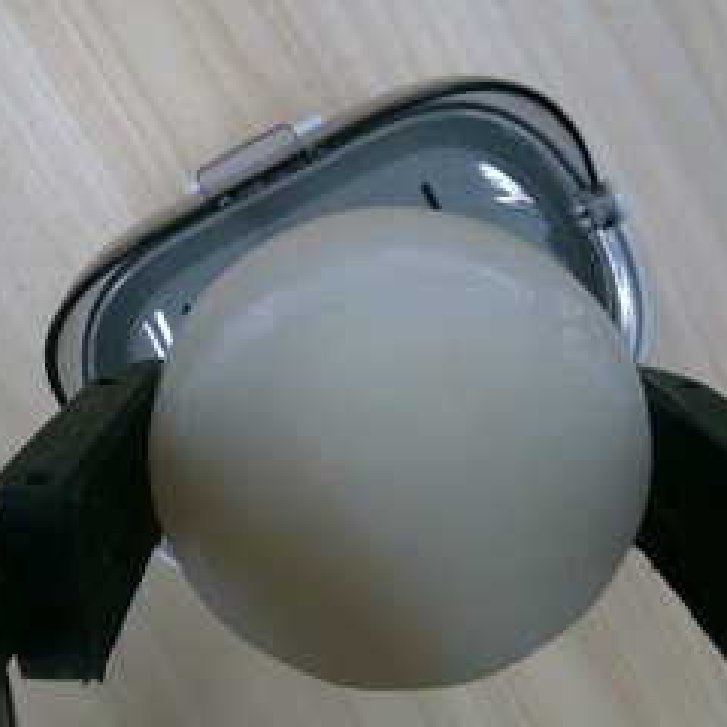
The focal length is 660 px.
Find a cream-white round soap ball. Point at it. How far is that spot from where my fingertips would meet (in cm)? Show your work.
Where the fingertips would meet: at (384, 401), depth ≈ 11.2 cm
Cream-white round soap ball: at (401, 425), depth ≈ 7.6 cm
Ahead = object depth - fingertip depth = 7.6 - 11.2 = -3.6 cm
Right of the fingertips ≈ -0.1 cm
Down from the fingertips ≈ 0.1 cm
Total distance = sqrt(ahead^2 + right^2 + down^2) = sqrt((-3.6)^2 + (-0.1)^2 + 0.1^2) = 3.6 cm
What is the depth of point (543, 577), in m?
0.081
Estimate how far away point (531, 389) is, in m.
0.076
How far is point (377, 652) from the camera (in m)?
0.083
